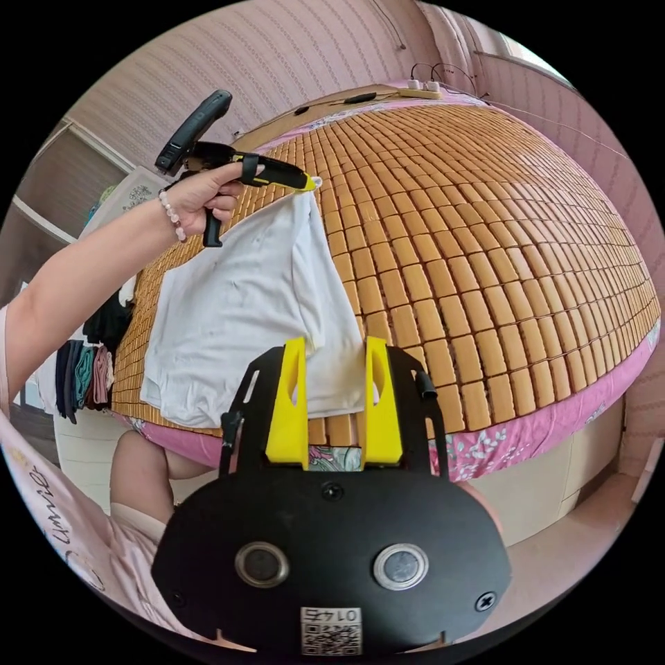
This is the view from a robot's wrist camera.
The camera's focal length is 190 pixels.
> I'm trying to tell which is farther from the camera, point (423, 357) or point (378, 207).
Point (378, 207)
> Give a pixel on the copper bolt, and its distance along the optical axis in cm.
Not in frame
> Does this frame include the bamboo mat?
Yes
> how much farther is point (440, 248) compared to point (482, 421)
Roughly 5.1 cm
